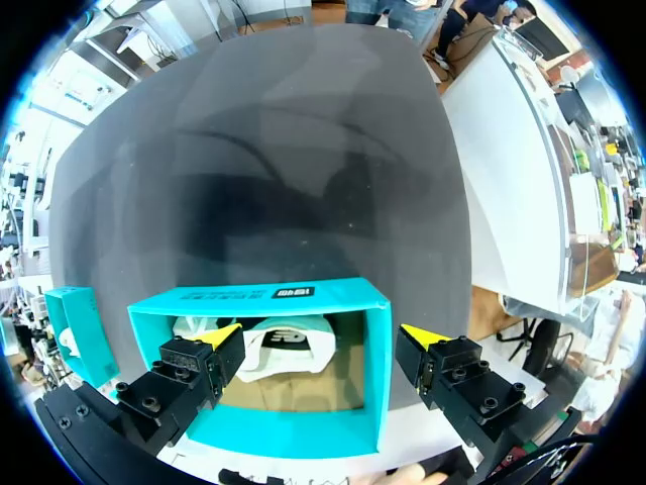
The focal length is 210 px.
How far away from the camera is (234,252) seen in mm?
352

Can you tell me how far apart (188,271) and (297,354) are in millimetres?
255

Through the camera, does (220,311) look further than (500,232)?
No

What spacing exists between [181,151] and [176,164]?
3.0cm

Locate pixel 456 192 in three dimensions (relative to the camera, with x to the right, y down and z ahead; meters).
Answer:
(0.266, -0.108, 0.351)

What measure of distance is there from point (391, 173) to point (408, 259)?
0.155 m

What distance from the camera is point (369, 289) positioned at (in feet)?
0.900

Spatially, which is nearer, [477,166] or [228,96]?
[228,96]

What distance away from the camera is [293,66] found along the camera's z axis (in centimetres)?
33.6

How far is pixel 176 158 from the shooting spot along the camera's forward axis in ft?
1.127

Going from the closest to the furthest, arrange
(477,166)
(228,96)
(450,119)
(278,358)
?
1. (278,358)
2. (228,96)
3. (477,166)
4. (450,119)

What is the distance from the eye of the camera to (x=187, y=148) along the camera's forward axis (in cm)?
34.3

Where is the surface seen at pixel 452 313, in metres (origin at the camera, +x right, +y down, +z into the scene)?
(0.267, 0.135, 0.361)

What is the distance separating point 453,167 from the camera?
34.9 cm

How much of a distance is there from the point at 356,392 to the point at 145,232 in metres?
0.562

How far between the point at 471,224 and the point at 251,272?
3.474 ft

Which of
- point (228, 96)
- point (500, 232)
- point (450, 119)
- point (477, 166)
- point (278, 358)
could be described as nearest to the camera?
point (278, 358)

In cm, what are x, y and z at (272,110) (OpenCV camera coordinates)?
(-9.5, -26.1, 34.1)

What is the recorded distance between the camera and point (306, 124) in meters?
0.343

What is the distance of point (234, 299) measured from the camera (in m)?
0.265

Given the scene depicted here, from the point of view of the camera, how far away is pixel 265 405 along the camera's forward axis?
0.360 meters

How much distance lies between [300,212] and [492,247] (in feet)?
3.058

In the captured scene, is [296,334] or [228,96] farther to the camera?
[228,96]
